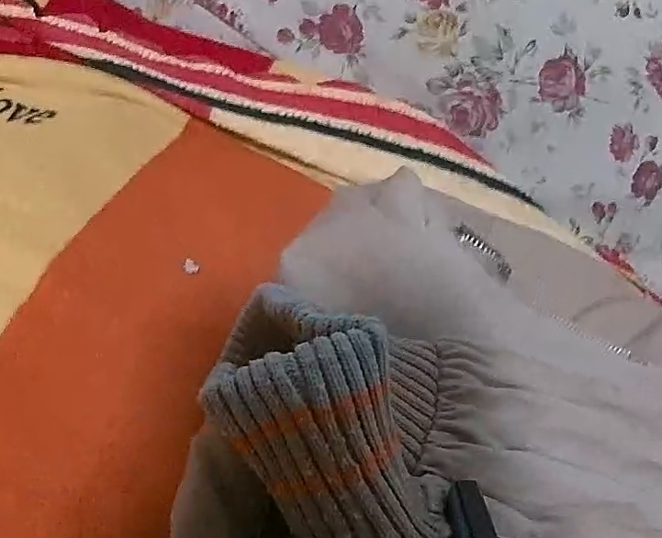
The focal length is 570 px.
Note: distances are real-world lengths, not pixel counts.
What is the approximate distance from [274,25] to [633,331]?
0.231 metres

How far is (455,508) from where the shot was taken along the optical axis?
0.103m

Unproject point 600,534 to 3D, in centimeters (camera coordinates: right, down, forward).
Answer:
(7.5, 7.2, 13.1)

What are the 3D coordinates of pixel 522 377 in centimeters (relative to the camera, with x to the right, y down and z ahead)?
(5.7, 3.1, 15.9)

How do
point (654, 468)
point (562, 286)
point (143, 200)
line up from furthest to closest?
point (562, 286) → point (143, 200) → point (654, 468)

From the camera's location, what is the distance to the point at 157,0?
0.276 metres

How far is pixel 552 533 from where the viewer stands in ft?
0.414

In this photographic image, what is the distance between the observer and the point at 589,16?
248 mm

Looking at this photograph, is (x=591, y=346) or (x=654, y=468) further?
(x=591, y=346)

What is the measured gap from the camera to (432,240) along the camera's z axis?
0.196 metres

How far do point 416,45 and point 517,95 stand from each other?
0.183ft

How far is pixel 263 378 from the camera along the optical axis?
0.093 metres

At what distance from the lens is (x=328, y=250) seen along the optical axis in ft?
0.593

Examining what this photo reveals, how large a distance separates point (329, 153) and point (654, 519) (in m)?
0.200

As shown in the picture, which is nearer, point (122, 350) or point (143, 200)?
point (122, 350)

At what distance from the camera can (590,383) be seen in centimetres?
17.3

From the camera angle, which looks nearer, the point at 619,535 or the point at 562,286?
the point at 619,535

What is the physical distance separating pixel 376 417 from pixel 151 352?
0.299 ft

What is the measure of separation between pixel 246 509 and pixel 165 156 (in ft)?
0.556

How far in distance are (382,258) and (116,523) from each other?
111 millimetres

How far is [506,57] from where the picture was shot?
10.23 inches

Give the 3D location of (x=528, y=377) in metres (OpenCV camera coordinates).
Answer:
(0.059, 0.032, 0.161)

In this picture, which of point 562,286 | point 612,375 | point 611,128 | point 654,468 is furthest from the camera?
point 611,128
